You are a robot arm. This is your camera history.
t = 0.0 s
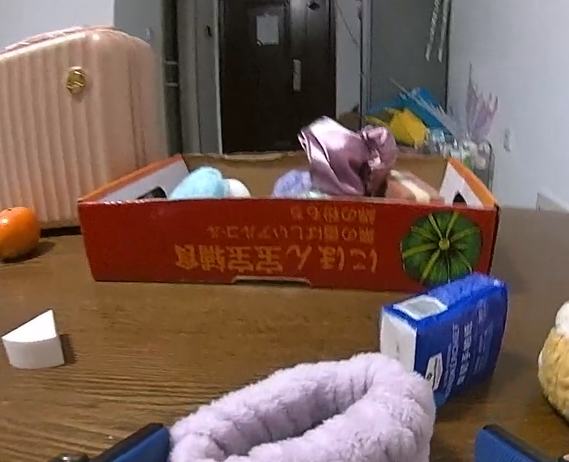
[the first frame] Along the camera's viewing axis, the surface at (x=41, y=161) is 50 cm out.
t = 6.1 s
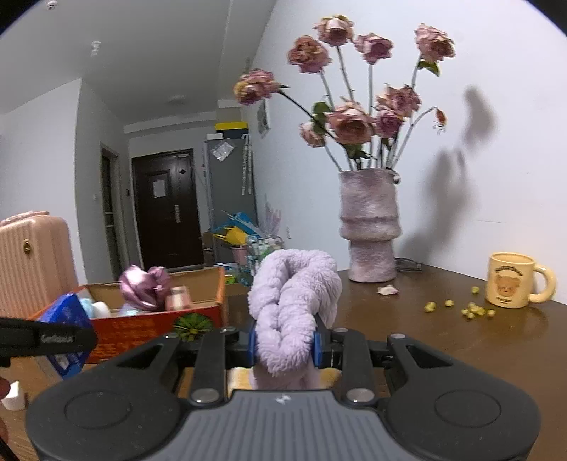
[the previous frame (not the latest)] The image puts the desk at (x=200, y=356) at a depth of 27 cm.
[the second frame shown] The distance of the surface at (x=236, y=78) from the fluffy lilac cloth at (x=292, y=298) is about 346 cm.
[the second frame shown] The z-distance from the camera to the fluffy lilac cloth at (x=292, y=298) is 13 cm.
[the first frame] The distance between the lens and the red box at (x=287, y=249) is 34 cm.
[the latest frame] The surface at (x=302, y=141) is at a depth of 144 cm.
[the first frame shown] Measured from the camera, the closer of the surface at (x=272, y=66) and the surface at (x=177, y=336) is the surface at (x=177, y=336).
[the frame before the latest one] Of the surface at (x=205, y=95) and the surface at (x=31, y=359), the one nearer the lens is the surface at (x=31, y=359).
